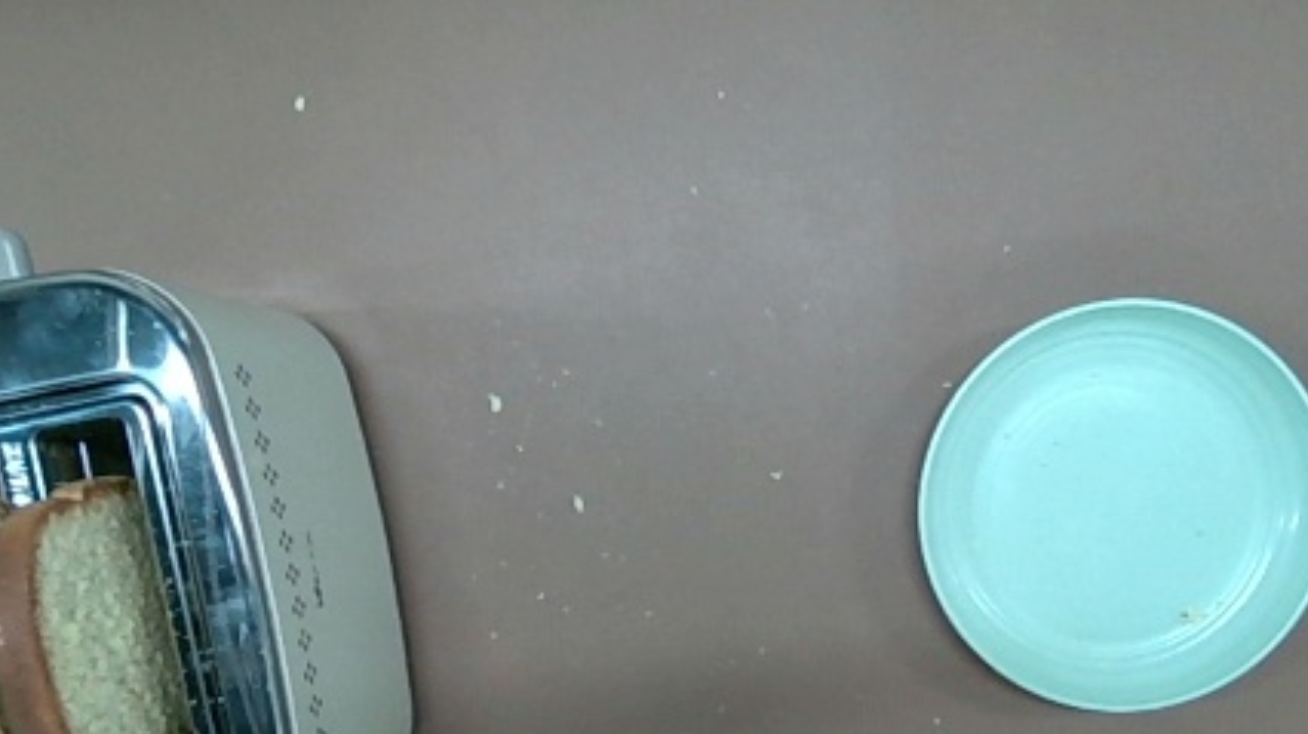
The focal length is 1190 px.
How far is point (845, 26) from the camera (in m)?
0.577
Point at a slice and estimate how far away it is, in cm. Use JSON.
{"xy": [78, 609], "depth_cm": 41.2}
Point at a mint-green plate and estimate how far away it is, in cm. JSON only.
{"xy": [1128, 483], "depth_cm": 58.4}
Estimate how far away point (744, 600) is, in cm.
60.6
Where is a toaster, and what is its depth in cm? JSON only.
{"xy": [16, 385], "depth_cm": 42.7}
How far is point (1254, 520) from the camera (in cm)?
58.2
